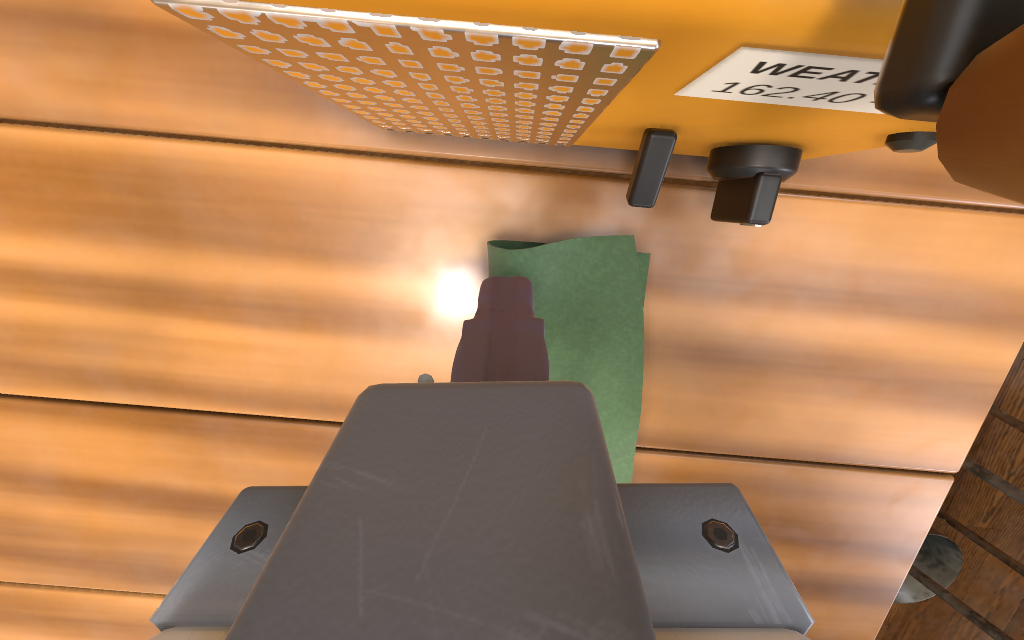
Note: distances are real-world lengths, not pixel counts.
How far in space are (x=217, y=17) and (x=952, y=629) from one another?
2254 mm

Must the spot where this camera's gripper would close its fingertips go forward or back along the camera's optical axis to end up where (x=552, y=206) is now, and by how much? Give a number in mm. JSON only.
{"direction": "forward", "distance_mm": 21}

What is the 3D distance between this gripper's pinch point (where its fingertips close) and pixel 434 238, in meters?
0.054

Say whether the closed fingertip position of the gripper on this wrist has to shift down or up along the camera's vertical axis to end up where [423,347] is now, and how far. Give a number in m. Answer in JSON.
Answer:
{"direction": "down", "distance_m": 0.026}

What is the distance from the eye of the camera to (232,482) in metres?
0.240

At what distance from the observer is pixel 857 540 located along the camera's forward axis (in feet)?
0.801

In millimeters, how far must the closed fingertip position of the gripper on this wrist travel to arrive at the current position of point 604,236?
60

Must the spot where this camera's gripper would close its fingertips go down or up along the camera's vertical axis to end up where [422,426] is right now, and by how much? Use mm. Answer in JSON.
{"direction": "down", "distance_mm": 24}

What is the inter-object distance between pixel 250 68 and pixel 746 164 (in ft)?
0.697

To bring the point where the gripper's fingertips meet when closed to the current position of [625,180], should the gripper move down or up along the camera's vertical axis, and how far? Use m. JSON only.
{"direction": "up", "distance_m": 0.056}

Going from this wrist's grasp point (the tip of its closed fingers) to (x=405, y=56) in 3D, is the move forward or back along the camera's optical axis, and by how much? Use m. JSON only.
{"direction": "back", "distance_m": 0.093}

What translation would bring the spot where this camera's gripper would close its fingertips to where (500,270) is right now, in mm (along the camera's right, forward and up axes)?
(-4, 18, 13)

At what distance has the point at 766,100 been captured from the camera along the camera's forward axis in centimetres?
8.6

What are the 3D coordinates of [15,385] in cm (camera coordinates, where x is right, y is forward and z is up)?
(-28.8, 22.3, -3.8)

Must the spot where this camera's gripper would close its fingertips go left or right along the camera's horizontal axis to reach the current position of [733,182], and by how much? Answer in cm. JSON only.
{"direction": "right", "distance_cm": 8.7}

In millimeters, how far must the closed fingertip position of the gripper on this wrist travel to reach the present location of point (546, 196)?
56

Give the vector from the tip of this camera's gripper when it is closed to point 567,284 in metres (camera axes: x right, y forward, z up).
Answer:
(0.030, 0.028, 0.007)

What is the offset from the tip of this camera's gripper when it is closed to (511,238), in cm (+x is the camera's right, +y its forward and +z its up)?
(0.2, 2.5, 3.0)

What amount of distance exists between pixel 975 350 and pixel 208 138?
0.410 m

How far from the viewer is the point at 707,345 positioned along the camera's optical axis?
0.208 m
